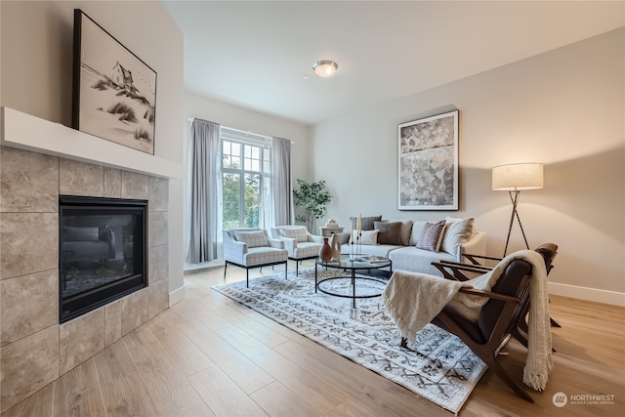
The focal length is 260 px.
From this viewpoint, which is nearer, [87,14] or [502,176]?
[87,14]

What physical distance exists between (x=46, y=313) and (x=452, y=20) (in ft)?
13.7

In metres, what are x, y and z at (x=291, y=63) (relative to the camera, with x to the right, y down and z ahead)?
(-0.29, -1.97, 3.60)

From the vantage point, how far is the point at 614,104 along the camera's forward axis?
2.96 m

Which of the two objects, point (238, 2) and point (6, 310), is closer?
point (6, 310)

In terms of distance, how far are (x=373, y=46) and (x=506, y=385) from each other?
3.46m

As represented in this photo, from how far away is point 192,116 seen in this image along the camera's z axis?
4.58 m

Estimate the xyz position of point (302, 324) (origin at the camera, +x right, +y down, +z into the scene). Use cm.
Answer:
(-9, 106, 241)

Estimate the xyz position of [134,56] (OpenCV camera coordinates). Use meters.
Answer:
(-1.54, -1.31, 2.28)

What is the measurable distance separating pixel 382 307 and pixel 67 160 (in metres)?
2.92

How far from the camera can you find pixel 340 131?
19.1ft

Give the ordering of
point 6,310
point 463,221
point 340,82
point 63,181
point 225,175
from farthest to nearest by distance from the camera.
point 225,175
point 340,82
point 463,221
point 63,181
point 6,310

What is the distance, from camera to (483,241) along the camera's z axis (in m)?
3.57

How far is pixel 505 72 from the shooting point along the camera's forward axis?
3.65 meters

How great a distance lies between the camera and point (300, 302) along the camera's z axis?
2.96 m

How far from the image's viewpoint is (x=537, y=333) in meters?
1.55

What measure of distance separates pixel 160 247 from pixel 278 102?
3.39 meters

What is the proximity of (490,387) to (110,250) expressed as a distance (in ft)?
9.54

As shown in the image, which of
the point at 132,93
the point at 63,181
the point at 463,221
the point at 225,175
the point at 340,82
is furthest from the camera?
the point at 225,175

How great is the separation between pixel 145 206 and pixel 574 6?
459cm

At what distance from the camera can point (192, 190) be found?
447 cm

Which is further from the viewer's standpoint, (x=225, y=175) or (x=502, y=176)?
(x=225, y=175)

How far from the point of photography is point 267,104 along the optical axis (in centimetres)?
504
